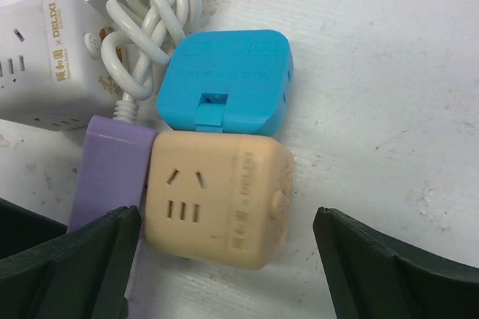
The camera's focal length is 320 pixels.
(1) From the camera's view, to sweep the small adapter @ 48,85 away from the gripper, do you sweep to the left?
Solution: Yes.
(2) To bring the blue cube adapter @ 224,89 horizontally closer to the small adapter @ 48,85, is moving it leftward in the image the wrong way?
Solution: No.
